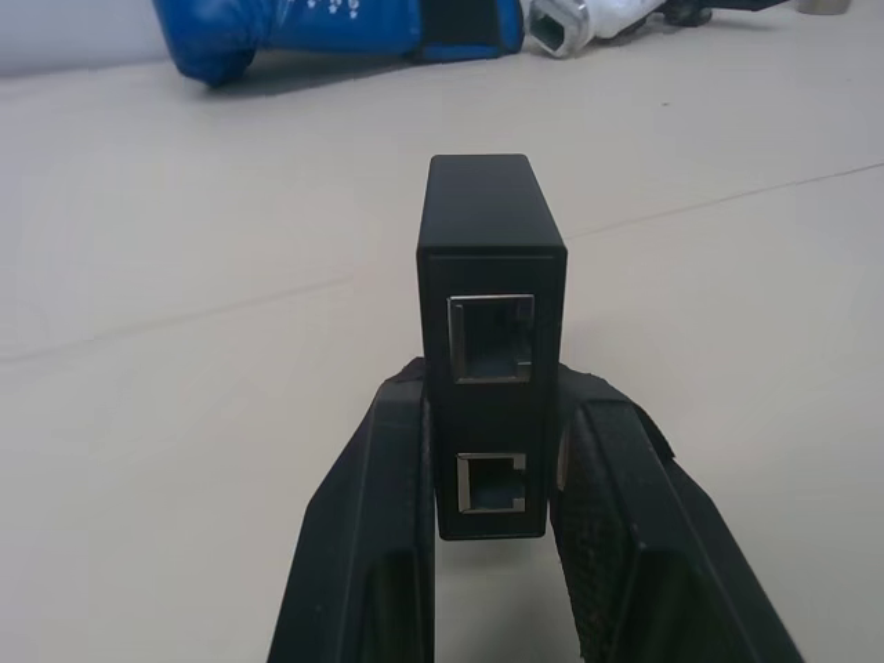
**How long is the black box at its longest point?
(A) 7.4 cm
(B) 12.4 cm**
A

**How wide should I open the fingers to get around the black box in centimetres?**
1.9 cm

